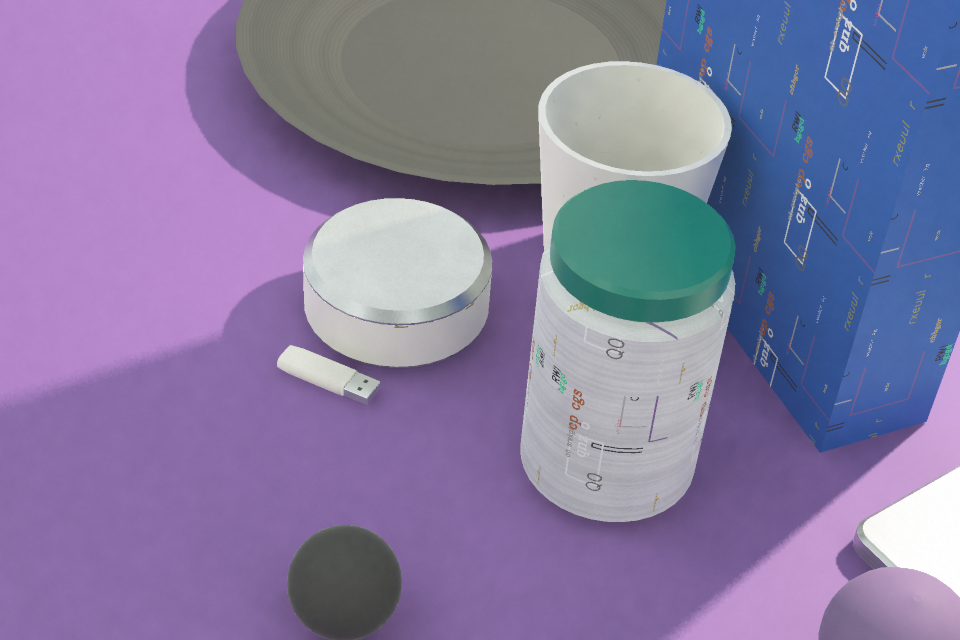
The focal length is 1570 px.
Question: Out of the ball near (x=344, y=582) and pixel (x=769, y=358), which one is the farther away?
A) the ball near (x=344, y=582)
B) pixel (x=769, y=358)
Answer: B)

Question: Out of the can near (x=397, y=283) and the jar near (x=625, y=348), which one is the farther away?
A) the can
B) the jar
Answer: A)

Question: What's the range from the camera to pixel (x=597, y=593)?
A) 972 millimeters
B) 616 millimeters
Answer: B)

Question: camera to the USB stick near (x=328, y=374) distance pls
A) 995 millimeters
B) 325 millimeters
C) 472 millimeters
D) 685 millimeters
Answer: D)

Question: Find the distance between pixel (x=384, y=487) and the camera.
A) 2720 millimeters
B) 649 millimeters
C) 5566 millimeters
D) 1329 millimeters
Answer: B)

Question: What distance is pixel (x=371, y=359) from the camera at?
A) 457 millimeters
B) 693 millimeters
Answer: B)

